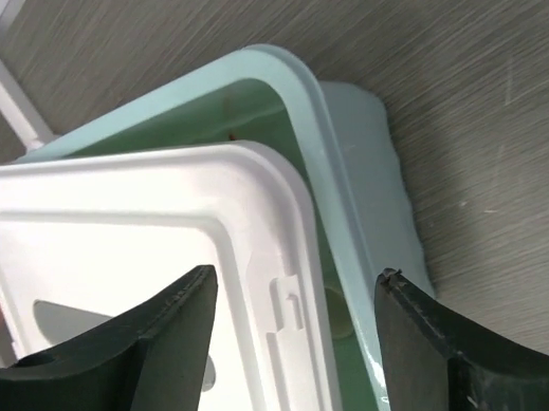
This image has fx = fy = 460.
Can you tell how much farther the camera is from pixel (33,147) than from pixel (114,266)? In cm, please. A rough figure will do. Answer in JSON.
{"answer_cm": 25}

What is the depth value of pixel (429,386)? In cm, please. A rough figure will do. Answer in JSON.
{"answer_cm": 8}

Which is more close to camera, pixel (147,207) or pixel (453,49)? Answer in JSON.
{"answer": "pixel (147,207)"}

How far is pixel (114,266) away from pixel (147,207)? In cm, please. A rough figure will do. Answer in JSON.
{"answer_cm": 5}

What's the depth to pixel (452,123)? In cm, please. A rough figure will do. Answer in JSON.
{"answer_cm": 29}

